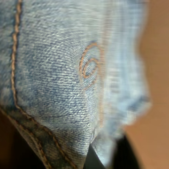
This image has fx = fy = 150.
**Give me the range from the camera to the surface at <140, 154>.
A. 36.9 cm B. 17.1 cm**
A

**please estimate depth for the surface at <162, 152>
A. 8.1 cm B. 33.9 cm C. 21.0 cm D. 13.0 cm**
B

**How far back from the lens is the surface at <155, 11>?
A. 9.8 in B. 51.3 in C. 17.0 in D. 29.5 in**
A

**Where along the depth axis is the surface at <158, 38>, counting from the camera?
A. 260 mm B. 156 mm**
A

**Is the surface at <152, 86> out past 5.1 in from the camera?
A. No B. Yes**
B

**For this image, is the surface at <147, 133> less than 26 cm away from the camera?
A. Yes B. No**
B

